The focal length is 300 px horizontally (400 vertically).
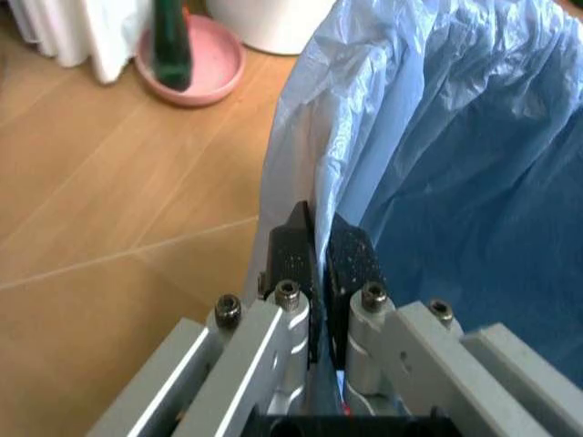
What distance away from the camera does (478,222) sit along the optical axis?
0.773 feet

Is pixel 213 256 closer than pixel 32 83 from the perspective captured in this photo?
Yes

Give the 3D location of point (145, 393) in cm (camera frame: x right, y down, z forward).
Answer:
(-3.3, 3.0, 6.6)

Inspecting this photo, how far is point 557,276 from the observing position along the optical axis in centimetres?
20.5

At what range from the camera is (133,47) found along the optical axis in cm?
58.2

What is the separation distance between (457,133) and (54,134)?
592 millimetres

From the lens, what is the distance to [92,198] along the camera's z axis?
1.494 ft

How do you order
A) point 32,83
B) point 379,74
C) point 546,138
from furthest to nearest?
point 32,83 > point 546,138 > point 379,74

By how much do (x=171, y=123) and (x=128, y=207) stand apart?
0.504ft

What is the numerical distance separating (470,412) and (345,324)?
4.2 cm

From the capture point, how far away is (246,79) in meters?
0.652

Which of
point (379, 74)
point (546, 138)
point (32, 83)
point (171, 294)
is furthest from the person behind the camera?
point (32, 83)

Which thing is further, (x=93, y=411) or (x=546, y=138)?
(x=93, y=411)

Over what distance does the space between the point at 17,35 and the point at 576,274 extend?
85.3 cm

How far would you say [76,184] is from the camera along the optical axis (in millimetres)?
461

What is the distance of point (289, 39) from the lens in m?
0.687

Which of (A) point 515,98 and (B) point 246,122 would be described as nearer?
(A) point 515,98

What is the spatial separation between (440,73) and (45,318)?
47.8cm

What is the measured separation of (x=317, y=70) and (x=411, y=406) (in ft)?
0.368

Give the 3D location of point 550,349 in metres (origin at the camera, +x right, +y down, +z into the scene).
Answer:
(0.188, 0.070, 0.210)

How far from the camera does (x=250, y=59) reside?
0.684 metres

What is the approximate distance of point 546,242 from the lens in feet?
0.679

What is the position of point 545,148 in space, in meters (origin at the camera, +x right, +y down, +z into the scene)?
(0.165, -0.034, 0.189)
